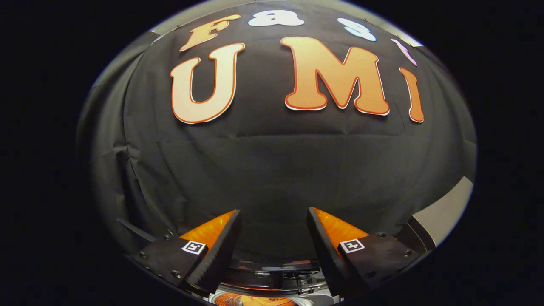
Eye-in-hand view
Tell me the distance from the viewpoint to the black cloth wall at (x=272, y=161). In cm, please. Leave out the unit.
41.4

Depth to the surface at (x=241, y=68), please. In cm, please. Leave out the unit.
34.2

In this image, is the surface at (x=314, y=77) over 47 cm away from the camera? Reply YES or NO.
NO

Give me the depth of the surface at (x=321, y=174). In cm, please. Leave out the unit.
41.5

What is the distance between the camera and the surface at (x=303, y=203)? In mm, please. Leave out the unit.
443

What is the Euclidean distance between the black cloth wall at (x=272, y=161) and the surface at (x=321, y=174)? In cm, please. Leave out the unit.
16.3

